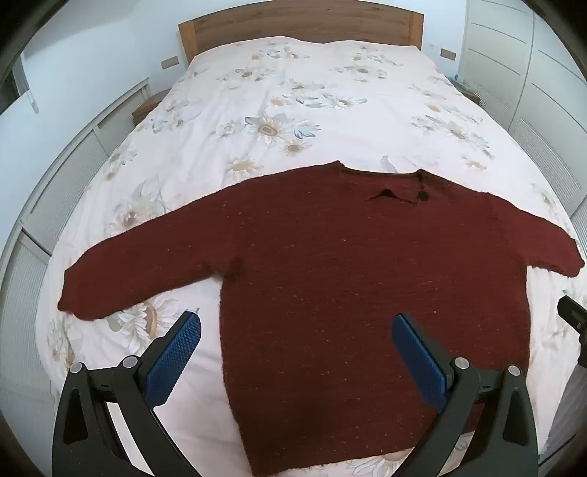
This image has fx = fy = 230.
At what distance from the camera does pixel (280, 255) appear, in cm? 31.1
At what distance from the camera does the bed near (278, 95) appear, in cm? 64.4
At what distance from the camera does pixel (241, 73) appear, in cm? 83.0
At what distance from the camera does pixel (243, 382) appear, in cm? 22.6
